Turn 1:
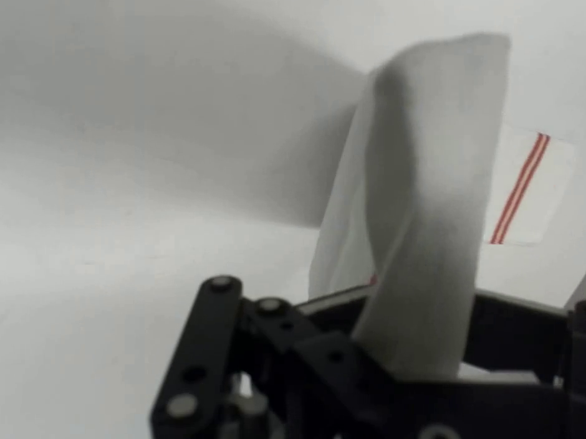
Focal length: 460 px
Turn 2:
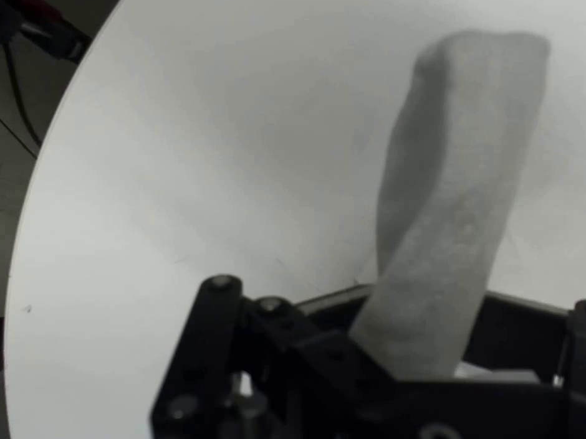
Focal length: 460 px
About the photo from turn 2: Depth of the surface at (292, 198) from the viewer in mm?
321 mm from the camera.

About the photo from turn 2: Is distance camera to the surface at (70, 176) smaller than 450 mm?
Yes

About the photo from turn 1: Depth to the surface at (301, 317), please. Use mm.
It's 114 mm away.

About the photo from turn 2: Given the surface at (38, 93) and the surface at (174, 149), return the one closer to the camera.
The surface at (174, 149) is closer to the camera.

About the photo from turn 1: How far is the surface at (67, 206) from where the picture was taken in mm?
I'd estimate 335 mm.

